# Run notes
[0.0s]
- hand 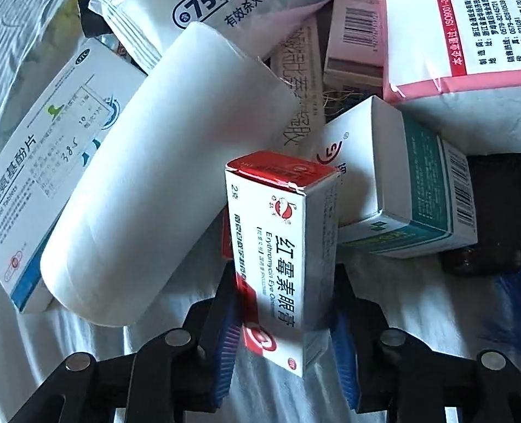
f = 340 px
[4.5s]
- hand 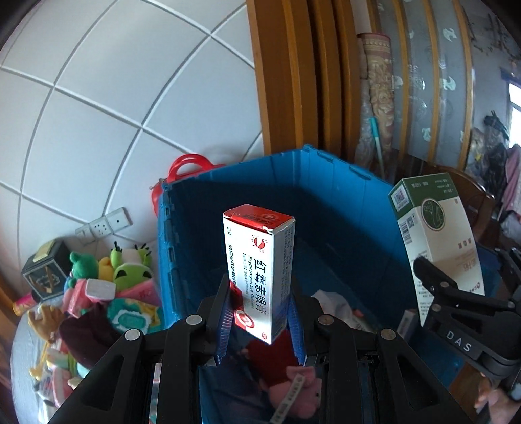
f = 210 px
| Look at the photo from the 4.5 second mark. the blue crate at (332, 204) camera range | 50.1 centimeters |
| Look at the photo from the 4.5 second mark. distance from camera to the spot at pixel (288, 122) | 73.9 centimeters |
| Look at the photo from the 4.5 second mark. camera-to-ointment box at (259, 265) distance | 8.7 centimeters |
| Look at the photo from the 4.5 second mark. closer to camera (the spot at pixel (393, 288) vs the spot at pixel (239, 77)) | The spot at pixel (393, 288) |
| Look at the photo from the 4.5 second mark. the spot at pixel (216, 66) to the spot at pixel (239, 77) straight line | 10.1 centimeters |
